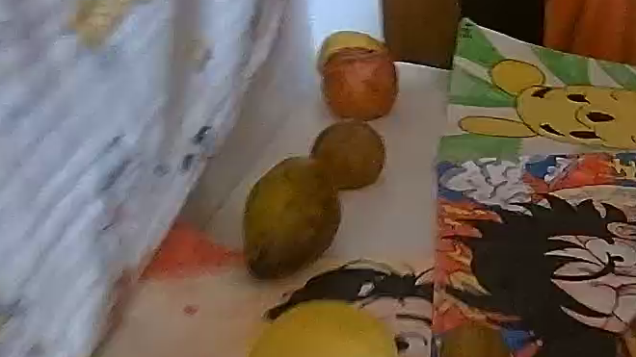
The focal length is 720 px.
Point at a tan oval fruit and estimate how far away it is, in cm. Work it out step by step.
Pixel: (347, 150)
Edges: (329, 126), (374, 182)
Size in the image = √((374 − 329)² + (182 − 126)²) = 72 px
Physical size ≈ 4.6 cm
Depth = focal length × physical size ÷ size in the image = 720 × 4.6 ÷ 72 = 46.0 cm
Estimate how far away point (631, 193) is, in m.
0.429
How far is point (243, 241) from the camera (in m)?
0.405
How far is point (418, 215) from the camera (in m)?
0.427
